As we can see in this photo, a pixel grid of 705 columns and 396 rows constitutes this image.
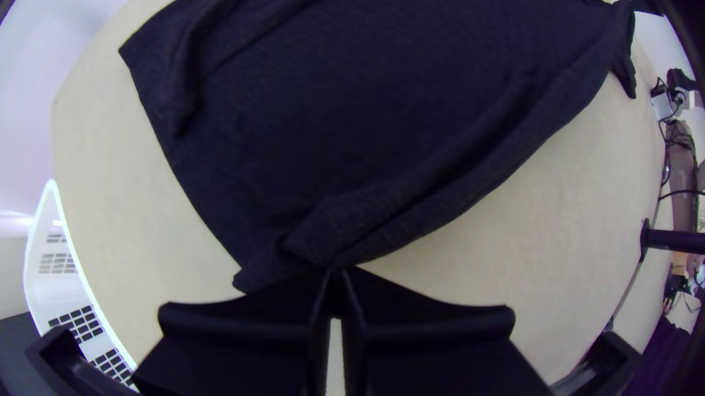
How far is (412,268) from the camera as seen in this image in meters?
0.16

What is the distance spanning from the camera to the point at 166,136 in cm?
16.3

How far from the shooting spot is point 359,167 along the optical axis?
15.9cm

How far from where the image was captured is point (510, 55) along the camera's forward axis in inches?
6.13

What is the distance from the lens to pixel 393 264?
158 millimetres

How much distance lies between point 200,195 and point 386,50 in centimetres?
17.2

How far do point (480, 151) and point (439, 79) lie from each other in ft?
0.20

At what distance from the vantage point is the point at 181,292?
164 millimetres

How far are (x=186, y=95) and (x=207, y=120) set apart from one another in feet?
0.09

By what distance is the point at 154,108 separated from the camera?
0.16 meters

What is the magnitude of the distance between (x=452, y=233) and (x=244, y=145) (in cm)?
15.3

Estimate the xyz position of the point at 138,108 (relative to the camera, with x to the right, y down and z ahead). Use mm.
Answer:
(-182, -88, 170)

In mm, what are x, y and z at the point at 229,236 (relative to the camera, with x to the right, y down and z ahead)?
(-72, 23, 163)

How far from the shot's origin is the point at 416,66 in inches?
6.24

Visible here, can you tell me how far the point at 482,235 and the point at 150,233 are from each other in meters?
0.25

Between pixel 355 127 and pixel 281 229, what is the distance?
0.08 meters

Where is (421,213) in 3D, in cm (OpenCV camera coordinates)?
(5.3, 0.7, 14.9)

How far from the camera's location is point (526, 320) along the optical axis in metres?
0.15
